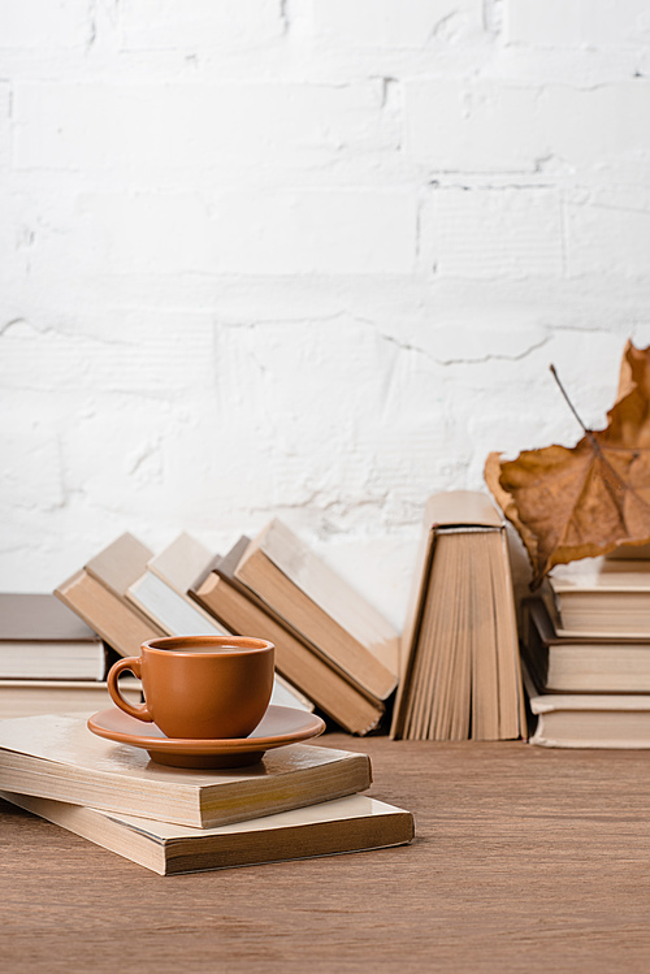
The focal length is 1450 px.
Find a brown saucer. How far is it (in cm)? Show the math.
Location: (208, 749)
Edge pixels: (99, 736), (323, 728)
Apparent size = sqrt((323 - 99)**2 + (736 - 728)**2) = 224 px
Physical size ~ 13.7 cm
Distance from the camera = focal length * physical size / apparent size = 1450 * 13.7 / 224 = 88.7 cm
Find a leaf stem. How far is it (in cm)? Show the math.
Location: (567, 398)
Edge pixels: (549, 366), (588, 433)
Apparent size = sqrt((588 - 549)**2 + (433 - 366)**2) = 78 px
Physical size ~ 6.8 cm
Distance from the camera = focal length * physical size / apparent size = 1450 * 6.8 / 78 = 126.4 cm
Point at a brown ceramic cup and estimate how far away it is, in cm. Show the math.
Location: (200, 684)
Edge pixels: (108, 687), (272, 683)
Apparent size = sqrt((272 - 108)**2 + (687 - 683)**2) = 164 px
Physical size ~ 10.0 cm
Distance from the camera = focal length * physical size / apparent size = 1450 * 10.0 / 164 = 88.4 cm
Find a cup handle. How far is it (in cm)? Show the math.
Location: (118, 697)
Edge pixels: (118, 659), (138, 719)
Apparent size = sqrt((138 - 118)**2 + (719 - 659)**2) = 63 px
Physical size ~ 3.9 cm
Distance from the camera = focal length * physical size / apparent size = 1450 * 3.9 / 63 = 89.8 cm
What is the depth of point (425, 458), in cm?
137.2
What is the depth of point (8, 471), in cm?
138.3
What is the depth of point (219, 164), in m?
1.370
